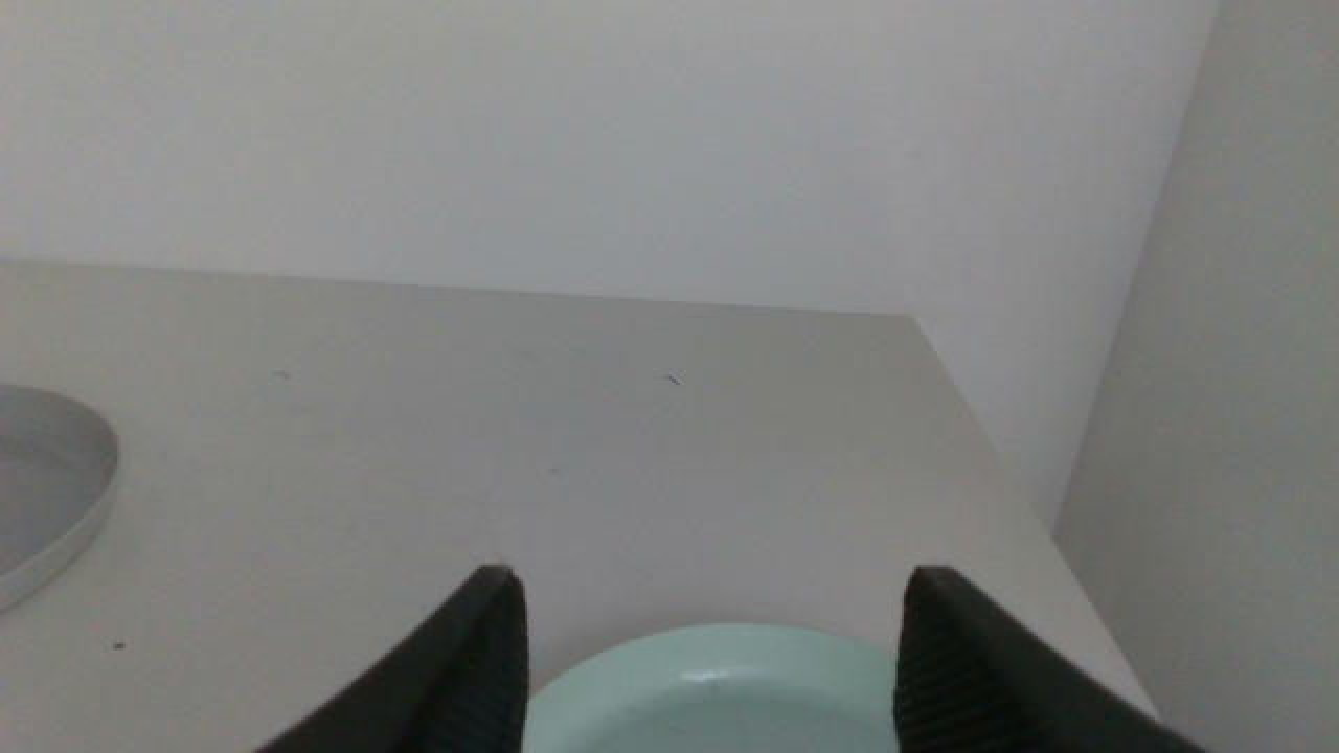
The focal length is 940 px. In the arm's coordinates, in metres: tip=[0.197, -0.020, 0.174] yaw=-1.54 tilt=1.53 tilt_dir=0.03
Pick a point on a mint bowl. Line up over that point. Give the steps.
Mint bowl: pixel (712, 701)
Spot straight below the gripper: below the image
Offset right in the image ≈ 0.015 m
Offset up in the image ≈ 0.161 m
Image right, in the arm's axes = (cos(yaw), sin(yaw)) = (cos(-1.54), sin(-1.54)) = (0.031, -1.000)
Image up, in the arm's axes = (-sin(yaw), cos(yaw)) = (1.000, 0.031)
Move = offset right × image right + offset up × image up = 0.015 × (0.031, -1.000) + 0.161 × (1.000, 0.031) = (0.161, -0.010) m
New position = tip + move = (0.197, -0.020) + (0.161, -0.010) = (0.358, -0.030) m
Length of the move = √(0.161² + (-0.010)²) = 0.161 m
Lined up already (within 0.02 m)? 0.161 ≥ 0.02, so no
